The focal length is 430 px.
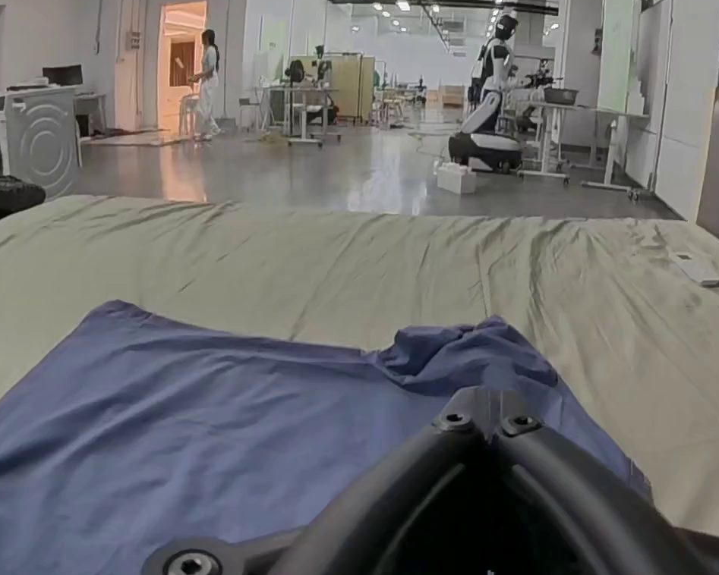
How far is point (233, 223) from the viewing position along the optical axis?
0.99 m

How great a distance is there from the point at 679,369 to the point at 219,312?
2.034 ft

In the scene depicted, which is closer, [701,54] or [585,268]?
[585,268]

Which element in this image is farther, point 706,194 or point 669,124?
point 669,124

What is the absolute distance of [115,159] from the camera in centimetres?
498.5

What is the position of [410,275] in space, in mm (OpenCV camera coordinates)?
(85, -20, 725)

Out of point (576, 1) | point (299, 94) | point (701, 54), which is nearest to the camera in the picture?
point (701, 54)

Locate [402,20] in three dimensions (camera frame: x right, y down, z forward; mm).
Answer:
(520, -4588, 6500)

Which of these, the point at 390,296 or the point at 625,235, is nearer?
the point at 390,296

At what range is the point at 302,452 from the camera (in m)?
0.39

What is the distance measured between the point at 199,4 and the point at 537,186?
6.64 metres

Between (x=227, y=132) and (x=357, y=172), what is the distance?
3.63 metres

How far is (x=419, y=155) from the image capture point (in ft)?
15.82

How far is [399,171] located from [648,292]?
12.057 ft

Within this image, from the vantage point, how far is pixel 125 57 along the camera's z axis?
6.28 metres

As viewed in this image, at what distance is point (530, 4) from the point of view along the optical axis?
571.3 cm

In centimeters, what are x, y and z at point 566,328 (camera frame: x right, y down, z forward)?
(27.7, 6.3, 54.1)

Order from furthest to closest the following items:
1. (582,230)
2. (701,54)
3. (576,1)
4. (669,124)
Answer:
(576,1)
(669,124)
(701,54)
(582,230)

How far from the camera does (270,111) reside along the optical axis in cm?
667.8

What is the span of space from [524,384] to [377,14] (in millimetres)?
7827

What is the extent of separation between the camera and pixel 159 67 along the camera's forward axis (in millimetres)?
6637

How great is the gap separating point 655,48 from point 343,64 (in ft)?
17.19

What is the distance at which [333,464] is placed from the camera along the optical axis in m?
0.38
